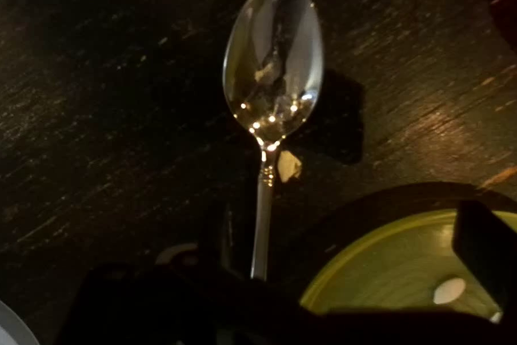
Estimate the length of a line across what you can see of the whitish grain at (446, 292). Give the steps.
Actual size ≈ 2.0 cm
Opposite edges: (433, 299), (466, 282)
Size in the image = √((466 - 433)² + (299 - 282)²) = 37 px
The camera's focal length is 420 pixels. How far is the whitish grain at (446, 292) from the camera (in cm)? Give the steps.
Distance = focal length × actual size / size in the image = 420 × 2.0 / 37 = 22.7 cm
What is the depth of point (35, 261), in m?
0.22
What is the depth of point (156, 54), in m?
0.19
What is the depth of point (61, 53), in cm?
18.5
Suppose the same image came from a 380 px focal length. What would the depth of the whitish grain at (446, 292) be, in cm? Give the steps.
Distance = focal length × actual size / size in the image = 380 × 2.0 / 37 = 20.5 cm
